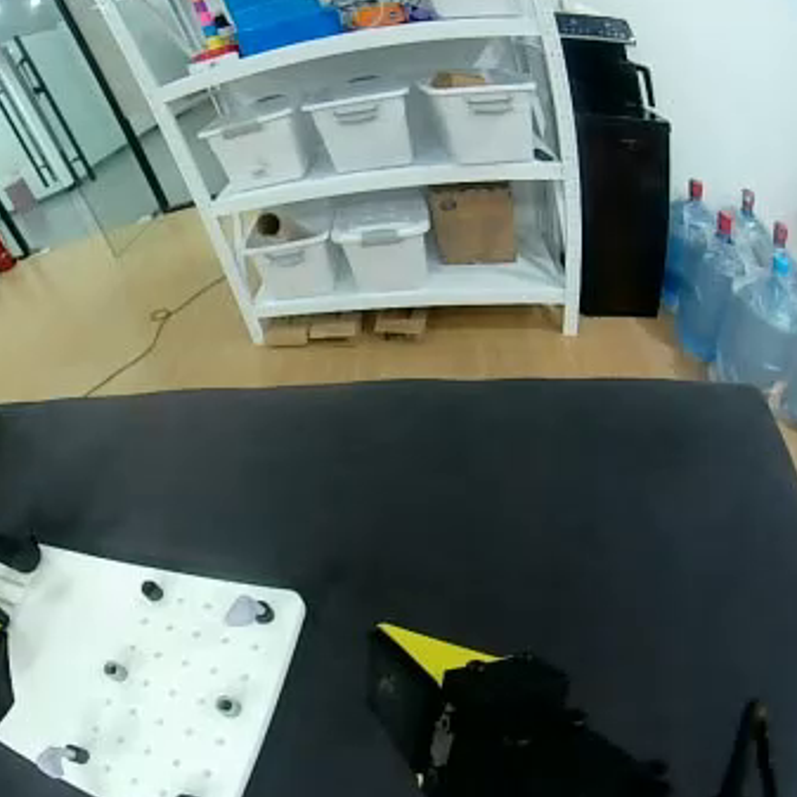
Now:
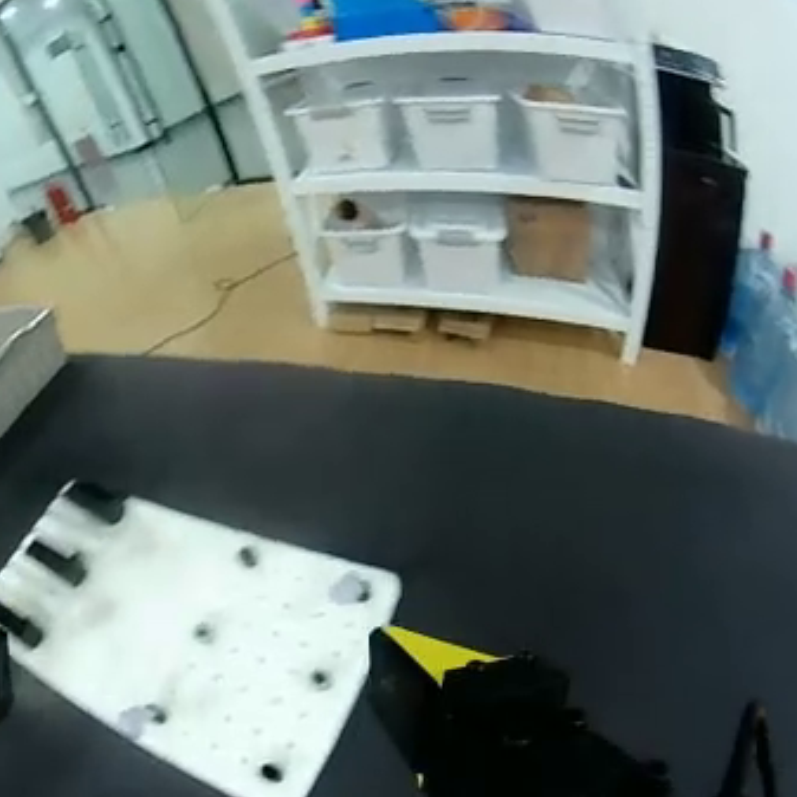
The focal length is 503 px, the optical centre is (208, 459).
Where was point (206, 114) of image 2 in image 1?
[131, 147]
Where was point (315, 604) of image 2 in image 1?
[221, 630]
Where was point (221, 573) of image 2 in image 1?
[130, 609]
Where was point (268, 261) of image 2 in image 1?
[200, 286]
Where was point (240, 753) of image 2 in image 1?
[159, 785]
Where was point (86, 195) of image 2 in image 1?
[20, 240]
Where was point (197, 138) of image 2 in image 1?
[123, 171]
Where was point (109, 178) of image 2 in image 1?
[42, 221]
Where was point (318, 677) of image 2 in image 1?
[224, 705]
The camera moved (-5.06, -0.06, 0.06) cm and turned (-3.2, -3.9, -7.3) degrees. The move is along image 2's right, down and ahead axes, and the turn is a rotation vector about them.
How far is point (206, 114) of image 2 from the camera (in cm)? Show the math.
Match in image 1: (131, 147)
Lens distortion: too large to triangulate
Estimated depth ≈ 300.1 cm
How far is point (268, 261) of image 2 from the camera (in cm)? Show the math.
Match in image 1: (200, 286)
Lens distortion: too large to triangulate
Estimated depth ≈ 228.8 cm
